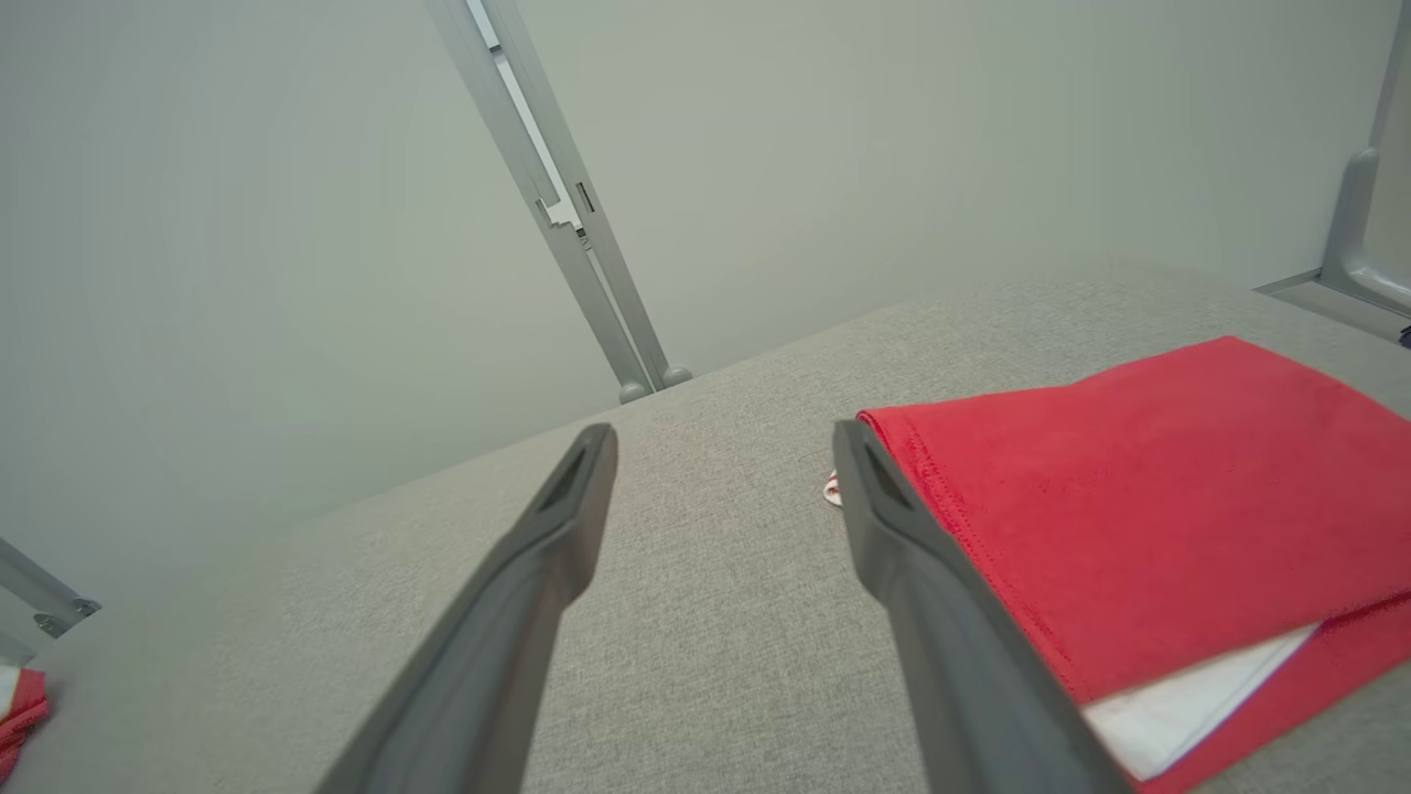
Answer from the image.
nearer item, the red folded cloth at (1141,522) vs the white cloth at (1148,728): The white cloth.
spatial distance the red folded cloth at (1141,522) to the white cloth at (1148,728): 7.3 cm.
